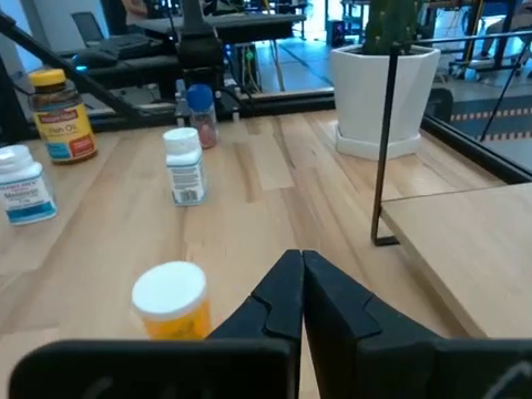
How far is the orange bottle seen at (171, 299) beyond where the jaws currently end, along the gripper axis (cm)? 7.8 centimeters
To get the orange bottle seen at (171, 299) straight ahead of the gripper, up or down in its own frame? Down
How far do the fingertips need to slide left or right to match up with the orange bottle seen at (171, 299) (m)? Left by 0.068 meters
